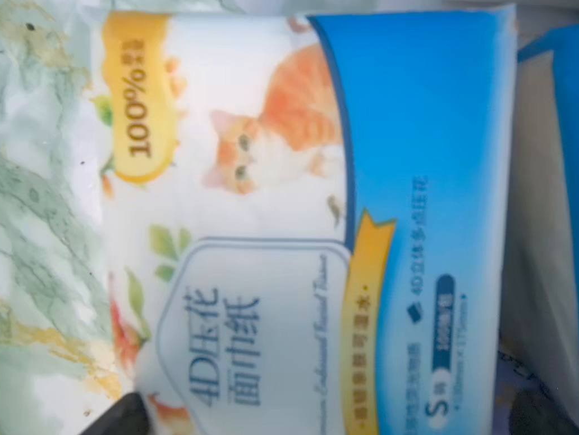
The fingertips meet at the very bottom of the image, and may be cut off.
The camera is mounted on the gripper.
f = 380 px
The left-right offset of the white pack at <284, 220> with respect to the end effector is 0.8 cm to the left.
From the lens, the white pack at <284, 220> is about 7.6 cm away.
